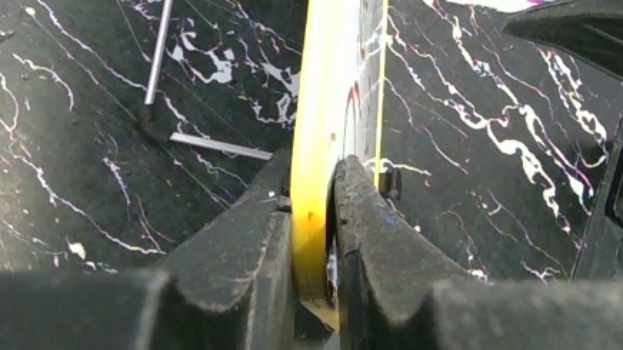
### Straight-line distance, gripper fingertips to the yellow-rimmed whiteboard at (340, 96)? A rough figure will do.
roughly 3 centimetres

